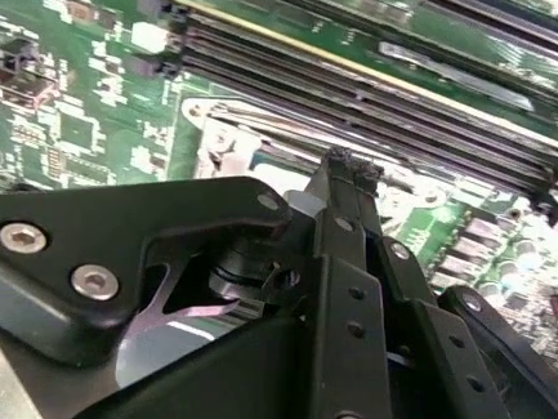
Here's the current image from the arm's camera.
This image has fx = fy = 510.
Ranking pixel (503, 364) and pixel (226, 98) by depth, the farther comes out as pixel (226, 98).
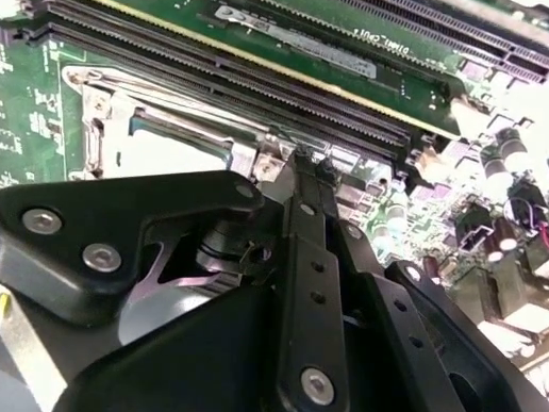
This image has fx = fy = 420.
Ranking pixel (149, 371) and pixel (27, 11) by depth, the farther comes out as pixel (27, 11).
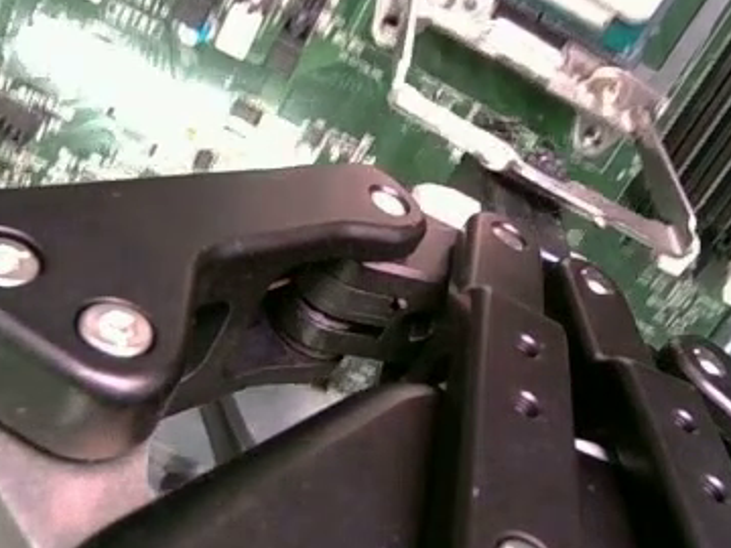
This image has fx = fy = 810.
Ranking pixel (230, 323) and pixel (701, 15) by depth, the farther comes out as pixel (701, 15).
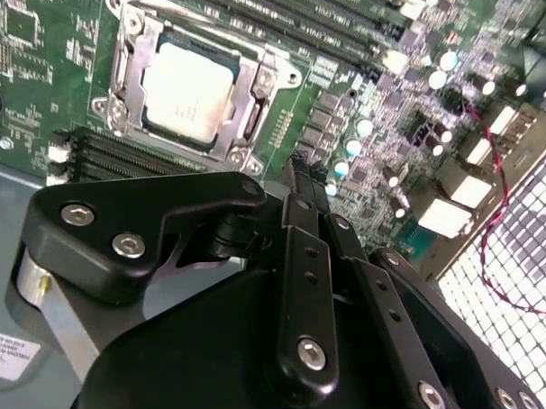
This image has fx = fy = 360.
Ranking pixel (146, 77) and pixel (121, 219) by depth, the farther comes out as pixel (146, 77).
